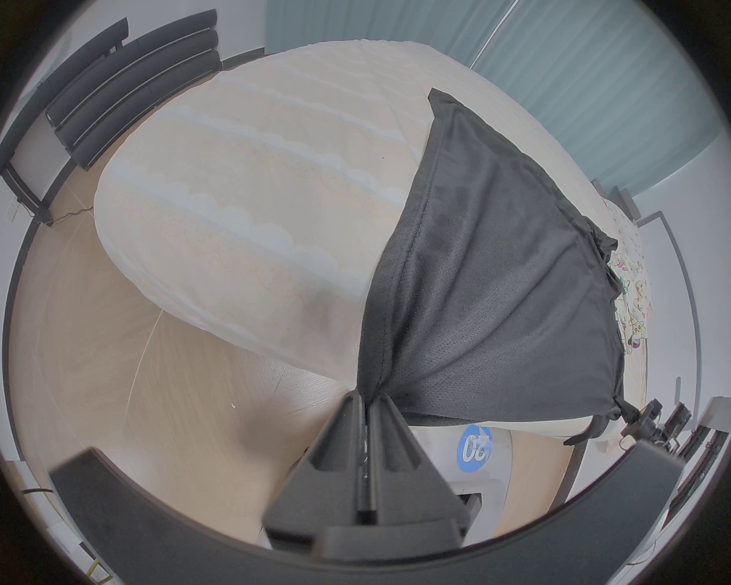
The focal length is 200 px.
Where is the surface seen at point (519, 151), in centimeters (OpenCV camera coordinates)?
(26.3, -24.1, 23.8)

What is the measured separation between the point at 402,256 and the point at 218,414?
60.8 cm

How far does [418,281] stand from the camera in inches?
4.85

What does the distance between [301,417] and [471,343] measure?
501 millimetres

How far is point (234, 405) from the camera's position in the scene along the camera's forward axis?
413 millimetres

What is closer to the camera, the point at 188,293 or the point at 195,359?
the point at 188,293

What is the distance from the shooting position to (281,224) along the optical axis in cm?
11.0

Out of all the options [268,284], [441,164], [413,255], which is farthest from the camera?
[441,164]

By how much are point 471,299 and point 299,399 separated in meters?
0.495

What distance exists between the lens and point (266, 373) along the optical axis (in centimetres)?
45.2

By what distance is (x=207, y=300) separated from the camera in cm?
11.0

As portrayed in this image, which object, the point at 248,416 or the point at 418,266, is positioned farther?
the point at 248,416

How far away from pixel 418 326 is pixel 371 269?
0.045 metres

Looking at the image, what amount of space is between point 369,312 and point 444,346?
5.3 cm

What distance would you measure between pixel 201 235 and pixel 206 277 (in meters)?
0.026

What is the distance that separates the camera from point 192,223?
0.098 metres

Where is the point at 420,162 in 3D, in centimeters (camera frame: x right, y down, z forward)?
(5.2, -12.1, 16.0)

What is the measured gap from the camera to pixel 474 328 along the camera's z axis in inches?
4.87

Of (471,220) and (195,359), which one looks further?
(195,359)

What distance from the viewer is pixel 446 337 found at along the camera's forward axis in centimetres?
11.9

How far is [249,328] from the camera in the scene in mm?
117

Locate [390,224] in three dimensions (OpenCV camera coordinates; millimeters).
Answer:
(17, -47, 131)

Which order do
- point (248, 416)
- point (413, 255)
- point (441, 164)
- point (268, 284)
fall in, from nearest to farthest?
point (268, 284)
point (413, 255)
point (441, 164)
point (248, 416)
